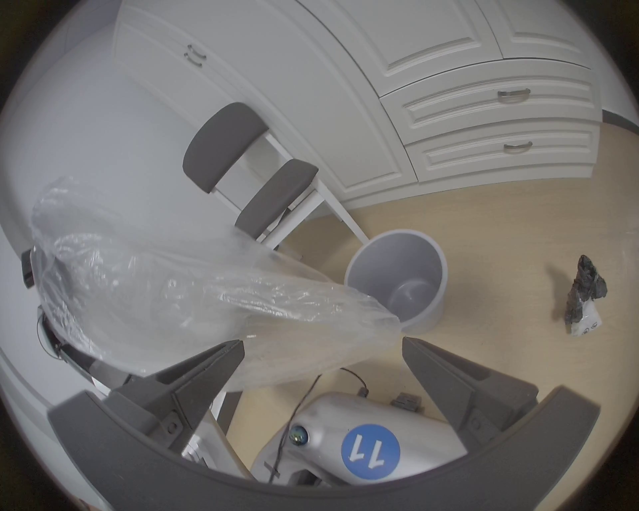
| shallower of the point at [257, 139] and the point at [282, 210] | the point at [282, 210] |
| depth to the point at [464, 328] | 35.6 cm |
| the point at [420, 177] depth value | 59.6 cm |
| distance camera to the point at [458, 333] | 36.3 cm |
